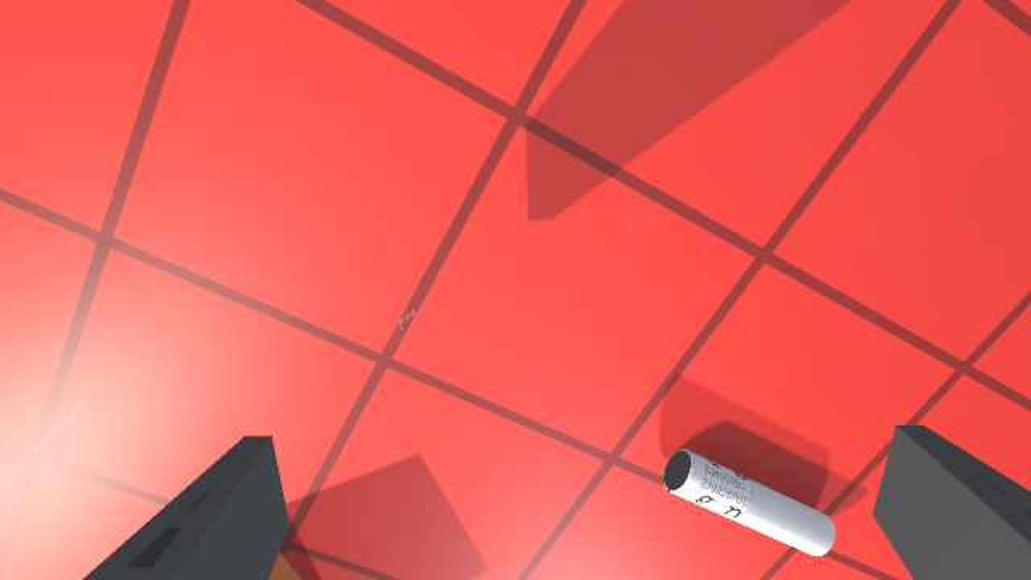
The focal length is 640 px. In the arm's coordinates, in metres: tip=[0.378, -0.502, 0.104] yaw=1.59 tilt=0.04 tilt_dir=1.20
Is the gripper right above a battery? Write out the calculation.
Battery: at (748, 503)
Going straight down, the gripper lands at: (553, 338)
Gap right in the image ≈ 0.044 m
Gap up in the image ≈ -0.040 m
Image right, in the arm's axes = (cos(yaw), sin(yaw)) = (cos(1.59), sin(1.59)) = (-0.019, 1.000)
Image up, in the arm's axes = (-sin(yaw), cos(yaw)) = (-1.000, -0.019)
Move = gap right · image right + gap up · image up = 0.044 · (-0.019, 1.000) + (-0.040) · (-1.000, -0.019) = (0.039, 0.045) m
Target = tip + move = (0.378, -0.502) + (0.039, 0.045) = (0.417, -0.457) m
Length of the move = √(0.039² + 0.045²) = 0.060 m
Lined up (within 0.02 m)? 0.060 ≥ 0.02, so no
